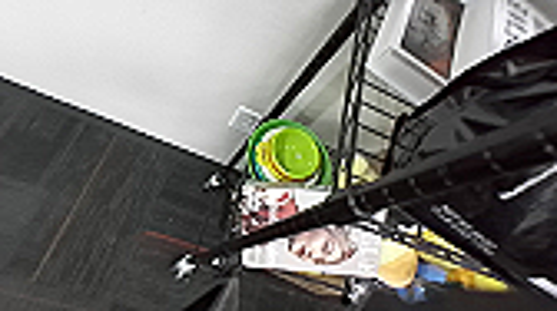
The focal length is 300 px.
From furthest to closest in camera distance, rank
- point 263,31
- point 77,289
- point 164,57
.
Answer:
point 77,289 → point 164,57 → point 263,31

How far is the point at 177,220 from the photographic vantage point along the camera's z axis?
1.13 meters

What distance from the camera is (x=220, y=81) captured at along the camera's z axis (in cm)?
71.9

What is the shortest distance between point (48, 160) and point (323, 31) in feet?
3.33

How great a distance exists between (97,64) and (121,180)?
45.0cm

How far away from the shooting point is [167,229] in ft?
3.63

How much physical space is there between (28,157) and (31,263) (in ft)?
1.15

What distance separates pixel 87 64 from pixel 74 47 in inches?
1.99

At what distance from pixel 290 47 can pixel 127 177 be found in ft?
2.72

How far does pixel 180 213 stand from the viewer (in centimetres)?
114.7

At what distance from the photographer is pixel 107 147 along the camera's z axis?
1.11 metres

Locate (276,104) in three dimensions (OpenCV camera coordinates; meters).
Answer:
(0.005, -0.137, 0.684)

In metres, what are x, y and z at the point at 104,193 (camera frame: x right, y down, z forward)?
(-0.607, 0.106, 1.056)

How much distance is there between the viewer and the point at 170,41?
65.5cm

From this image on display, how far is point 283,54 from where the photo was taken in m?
0.60

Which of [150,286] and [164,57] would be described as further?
[150,286]

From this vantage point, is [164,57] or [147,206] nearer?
[164,57]

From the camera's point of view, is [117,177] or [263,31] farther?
[117,177]

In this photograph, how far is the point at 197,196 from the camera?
1195mm

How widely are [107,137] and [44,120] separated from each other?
0.676 ft

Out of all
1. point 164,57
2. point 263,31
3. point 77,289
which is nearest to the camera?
point 263,31

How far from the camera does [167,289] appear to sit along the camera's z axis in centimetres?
104.0

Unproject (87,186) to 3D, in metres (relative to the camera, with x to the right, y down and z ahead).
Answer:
(-0.656, 0.082, 1.039)
